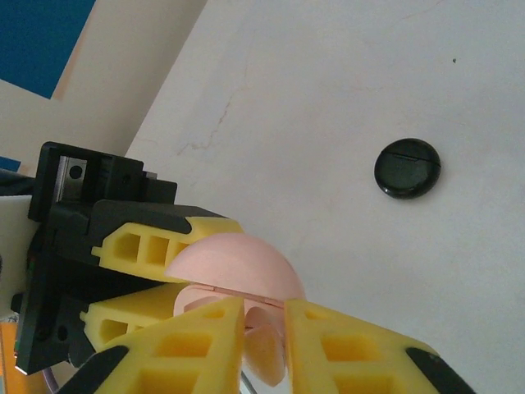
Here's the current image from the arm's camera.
Input: Do you see a round black closed case anywhere?
Output: yes
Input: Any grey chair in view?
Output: no
